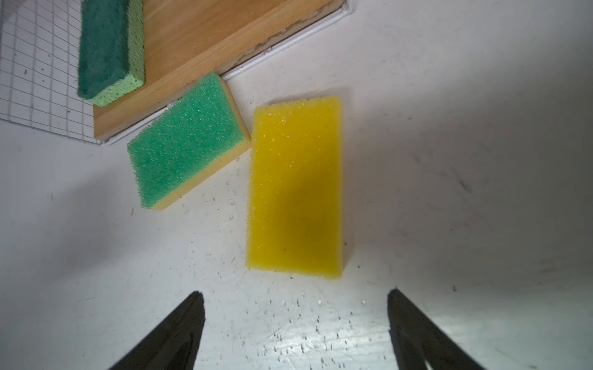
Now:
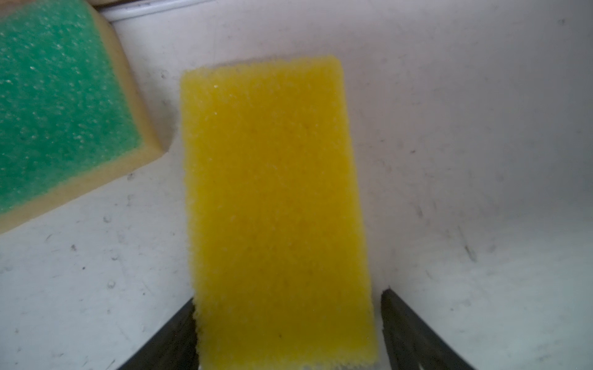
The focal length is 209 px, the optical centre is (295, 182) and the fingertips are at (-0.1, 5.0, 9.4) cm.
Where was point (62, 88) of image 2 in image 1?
[210, 117]
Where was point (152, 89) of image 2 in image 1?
[246, 111]
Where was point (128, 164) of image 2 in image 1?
[237, 151]
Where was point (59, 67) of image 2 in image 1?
[209, 108]
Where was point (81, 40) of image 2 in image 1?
[217, 93]
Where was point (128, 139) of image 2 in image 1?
[238, 136]
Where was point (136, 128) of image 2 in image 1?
[240, 130]
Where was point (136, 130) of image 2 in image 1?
[241, 131]
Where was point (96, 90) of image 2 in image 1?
[224, 115]
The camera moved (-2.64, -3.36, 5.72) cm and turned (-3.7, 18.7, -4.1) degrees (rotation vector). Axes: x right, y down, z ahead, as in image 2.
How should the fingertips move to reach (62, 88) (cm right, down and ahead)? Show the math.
Same point in image 1: (210, 117)
Lens distortion: small
With the camera's turn undone = (210, 117) rotated by (3.7, -18.7, 4.1) degrees = (118, 75)
Shift in x = 118 − 62 = 56 px
Pixels from centre = 118 − 295 = -177 px
Depth = (focal length × move right − pixels from centre × move ahead) / shift = (209 × (-2.64) − (-177) × 5.72) / 56 = (-551.76 − (-1012.44)) / 56 = 460.68 / 56 = 8.2 cm
Right of the camera ≈ -9.2 cm
Down from the camera ≈ -3.5 cm
Offset = (right, down, depth) − fingertips = (-9.2, -3.5, 8.2) − (-0.1, 5.0, 9.4) = (-9.1, -8.5, -1.2) cm
Between the fingers? no
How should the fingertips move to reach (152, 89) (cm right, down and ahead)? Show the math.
Same point in image 1: (246, 111)
Lens distortion: small
With the camera's turn undone = (246, 111) rotated by (3.7, -18.7, 4.1) degrees = (169, 77)
Shift in x = 169 − 152 = 17 px
Pixels from centre = 169 − 295 = -126 px
Depth = (focal length × move right − pixels from centre × move ahead) / shift = (209 × (-2.64) − (-126) × 5.72) / 17 = (-551.76 − (-720.72)) / 17 = 168.96 / 17 = 9.9 cm
Right of the camera ≈ -6.9 cm
Down from the camera ≈ -4.2 cm
Offset = (right, down, depth) − fingertips = (-6.9, -4.2, 9.9) − (-0.1, 5.0, 9.4) = (-6.8, -9.2, 0.5) cm
Between the fingers? no
